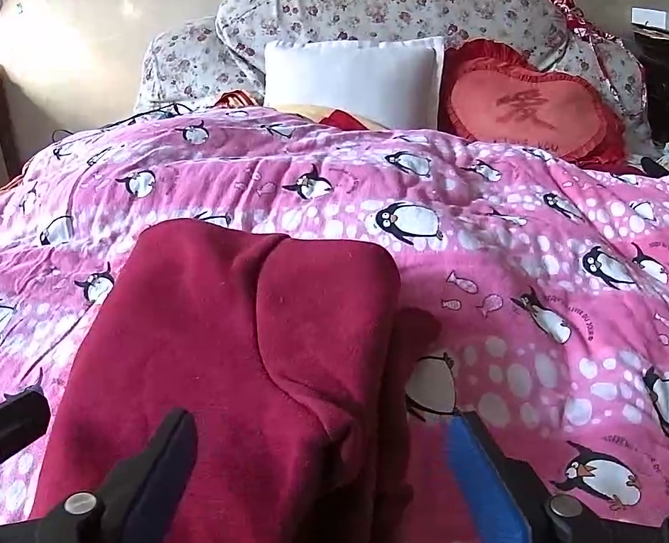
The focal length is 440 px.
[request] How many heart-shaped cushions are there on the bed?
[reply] There is one heart-shaped cushion.
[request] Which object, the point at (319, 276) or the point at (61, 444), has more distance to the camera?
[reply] point at (319, 276)
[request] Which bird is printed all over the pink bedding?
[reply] Penguin
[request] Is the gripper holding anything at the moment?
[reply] No, the gripper's jaws are open and not holding anything.
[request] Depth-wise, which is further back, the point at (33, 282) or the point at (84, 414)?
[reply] point at (33, 282)
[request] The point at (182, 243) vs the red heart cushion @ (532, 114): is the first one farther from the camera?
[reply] no
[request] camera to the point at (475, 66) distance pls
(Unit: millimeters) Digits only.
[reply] 887
